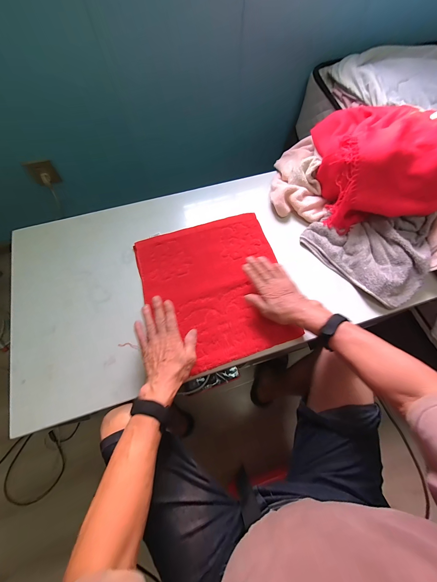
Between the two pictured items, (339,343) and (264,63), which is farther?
(264,63)

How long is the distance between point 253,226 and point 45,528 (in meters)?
1.120

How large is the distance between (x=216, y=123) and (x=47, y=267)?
1053 millimetres

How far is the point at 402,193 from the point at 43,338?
2.675ft

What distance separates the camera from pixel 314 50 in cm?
84.8

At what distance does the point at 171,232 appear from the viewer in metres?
0.616

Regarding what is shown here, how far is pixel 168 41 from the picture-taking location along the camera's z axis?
1003 mm

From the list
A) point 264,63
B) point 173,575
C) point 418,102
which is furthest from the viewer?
point 264,63

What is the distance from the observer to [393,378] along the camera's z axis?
0.333 metres

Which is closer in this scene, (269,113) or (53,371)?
(53,371)

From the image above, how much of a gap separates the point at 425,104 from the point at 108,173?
4.219 ft

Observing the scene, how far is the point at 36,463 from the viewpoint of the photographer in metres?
0.753

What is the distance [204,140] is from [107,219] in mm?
894

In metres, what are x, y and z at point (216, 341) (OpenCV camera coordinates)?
(-0.004, 0.109, 0.516)

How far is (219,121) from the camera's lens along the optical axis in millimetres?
1146

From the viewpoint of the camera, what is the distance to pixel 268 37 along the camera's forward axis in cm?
86.2

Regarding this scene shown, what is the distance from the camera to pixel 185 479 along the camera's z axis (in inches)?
17.14

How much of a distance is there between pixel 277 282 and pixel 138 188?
117.8 cm

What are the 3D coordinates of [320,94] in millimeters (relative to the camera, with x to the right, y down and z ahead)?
(332, -640, 775)

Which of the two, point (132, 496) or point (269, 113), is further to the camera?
point (269, 113)

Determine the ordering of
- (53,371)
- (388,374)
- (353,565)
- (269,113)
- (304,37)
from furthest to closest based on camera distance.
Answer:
(269,113)
(304,37)
(53,371)
(388,374)
(353,565)

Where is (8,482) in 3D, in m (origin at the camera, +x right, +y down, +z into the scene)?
(-0.629, 0.577, 0.717)

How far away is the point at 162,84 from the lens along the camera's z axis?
3.606ft
